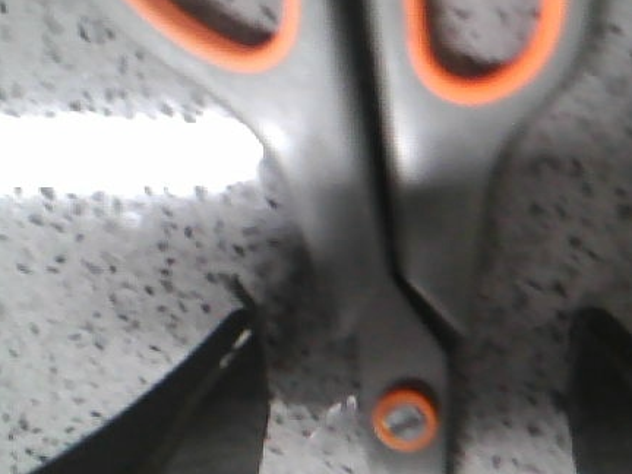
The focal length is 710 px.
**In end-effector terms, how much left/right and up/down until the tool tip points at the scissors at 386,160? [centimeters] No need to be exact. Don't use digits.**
left: one centimetre, then up: three centimetres

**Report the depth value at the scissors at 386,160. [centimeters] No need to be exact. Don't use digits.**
eleven centimetres

